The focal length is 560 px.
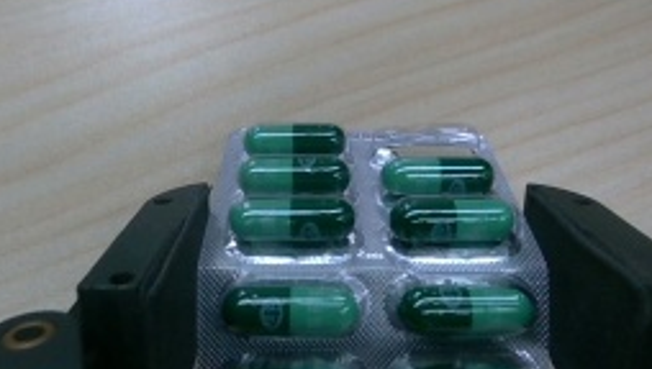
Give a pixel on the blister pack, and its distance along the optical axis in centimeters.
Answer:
[368, 301], 7.7 centimeters

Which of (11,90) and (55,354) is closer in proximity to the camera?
(55,354)

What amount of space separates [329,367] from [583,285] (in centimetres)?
3.7

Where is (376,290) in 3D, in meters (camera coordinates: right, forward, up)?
(0.007, 0.077, -0.015)

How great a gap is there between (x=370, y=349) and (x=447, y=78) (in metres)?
0.090

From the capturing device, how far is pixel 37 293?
0.374ft

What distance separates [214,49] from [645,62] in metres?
0.116

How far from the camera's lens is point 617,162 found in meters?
0.134

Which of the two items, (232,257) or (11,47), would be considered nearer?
(232,257)

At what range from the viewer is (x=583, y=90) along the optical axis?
14.5cm

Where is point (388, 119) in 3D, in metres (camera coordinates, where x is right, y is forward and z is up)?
(0.016, 0.139, 0.016)

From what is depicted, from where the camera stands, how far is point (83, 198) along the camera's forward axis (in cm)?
12.5

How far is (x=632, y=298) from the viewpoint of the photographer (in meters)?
0.067

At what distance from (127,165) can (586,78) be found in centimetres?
11.9

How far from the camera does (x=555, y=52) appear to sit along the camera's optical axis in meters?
0.152

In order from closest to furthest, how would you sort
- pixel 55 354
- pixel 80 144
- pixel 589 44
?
pixel 55 354
pixel 80 144
pixel 589 44

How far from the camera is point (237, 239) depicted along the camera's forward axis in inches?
3.26

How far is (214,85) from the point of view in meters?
0.143
